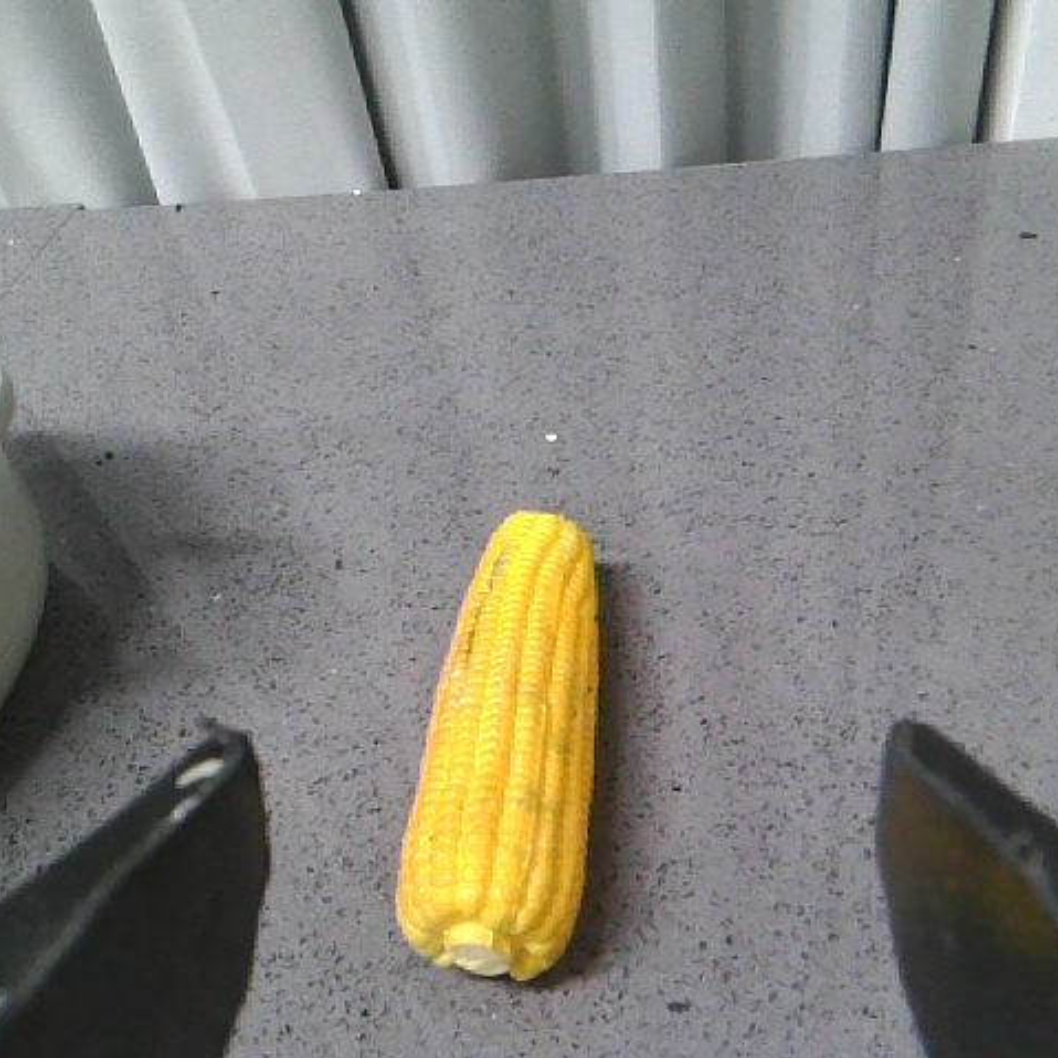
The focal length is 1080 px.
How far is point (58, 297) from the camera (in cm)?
62.2
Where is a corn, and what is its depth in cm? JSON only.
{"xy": [498, 829], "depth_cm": 28.2}
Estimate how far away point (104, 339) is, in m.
0.584
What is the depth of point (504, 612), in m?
0.339
